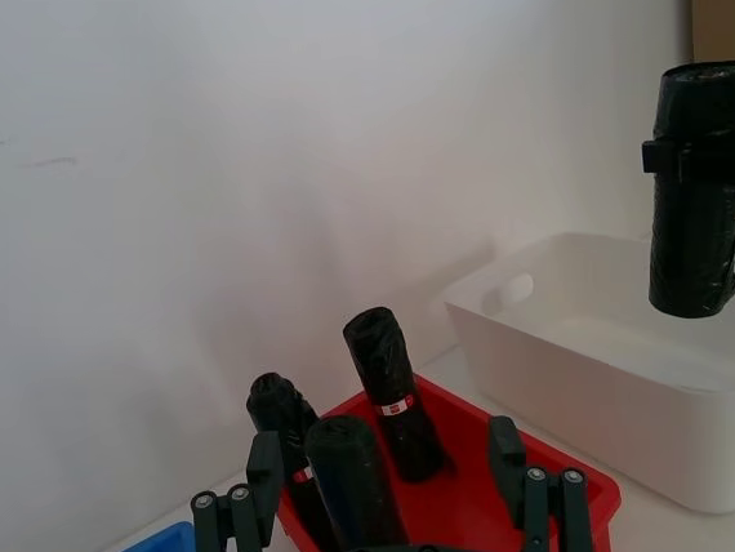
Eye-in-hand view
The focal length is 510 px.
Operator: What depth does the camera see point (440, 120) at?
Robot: 58 cm
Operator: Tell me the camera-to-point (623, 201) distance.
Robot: 76 cm
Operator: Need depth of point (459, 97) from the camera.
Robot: 59 cm
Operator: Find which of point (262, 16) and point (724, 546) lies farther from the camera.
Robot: point (262, 16)
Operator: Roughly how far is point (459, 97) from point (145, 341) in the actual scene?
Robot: 43 cm
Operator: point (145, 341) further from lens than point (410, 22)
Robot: no
